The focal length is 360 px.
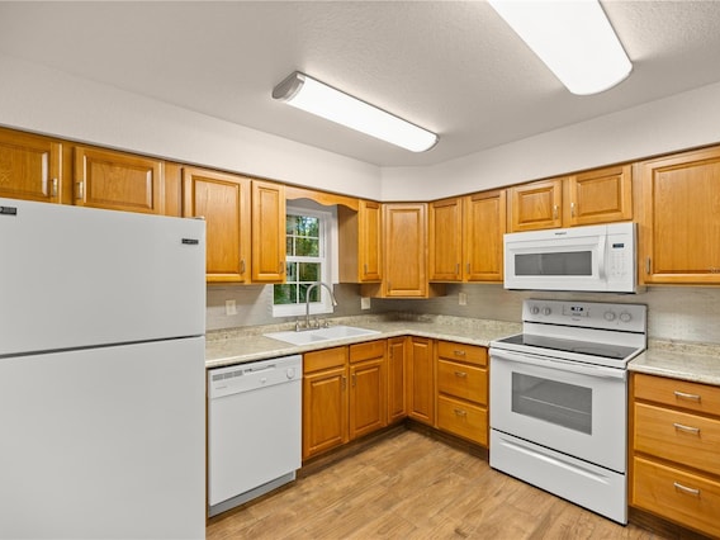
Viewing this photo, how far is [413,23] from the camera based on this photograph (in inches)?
58.2

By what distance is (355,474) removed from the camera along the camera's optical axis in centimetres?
250

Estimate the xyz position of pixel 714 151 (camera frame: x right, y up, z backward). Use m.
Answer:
(1.93, 0.64, -2.05)

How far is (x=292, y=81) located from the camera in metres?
1.82

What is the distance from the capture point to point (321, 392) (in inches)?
99.5

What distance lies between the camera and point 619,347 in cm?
242

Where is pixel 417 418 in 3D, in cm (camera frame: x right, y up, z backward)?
(48, -126, -309)

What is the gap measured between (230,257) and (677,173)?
274 cm

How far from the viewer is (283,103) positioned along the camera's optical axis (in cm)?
210

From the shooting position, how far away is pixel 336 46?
160cm

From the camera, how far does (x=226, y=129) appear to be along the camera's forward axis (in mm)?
2353

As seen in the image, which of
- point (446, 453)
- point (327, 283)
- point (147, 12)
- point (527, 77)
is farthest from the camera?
point (327, 283)

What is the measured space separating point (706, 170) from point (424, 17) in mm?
1828

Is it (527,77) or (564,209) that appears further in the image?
(564,209)

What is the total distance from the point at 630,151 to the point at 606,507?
81.9 inches

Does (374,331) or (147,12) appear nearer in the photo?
(147,12)

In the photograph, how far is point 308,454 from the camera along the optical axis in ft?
8.02

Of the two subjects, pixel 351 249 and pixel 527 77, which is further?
pixel 351 249

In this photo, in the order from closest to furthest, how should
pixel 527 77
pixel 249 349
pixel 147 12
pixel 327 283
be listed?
pixel 147 12 < pixel 527 77 < pixel 249 349 < pixel 327 283

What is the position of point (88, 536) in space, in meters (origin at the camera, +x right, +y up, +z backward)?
(-1.11, -1.09, -1.44)

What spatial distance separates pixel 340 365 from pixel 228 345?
80cm

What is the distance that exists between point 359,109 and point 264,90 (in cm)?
55

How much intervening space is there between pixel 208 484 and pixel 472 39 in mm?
2557
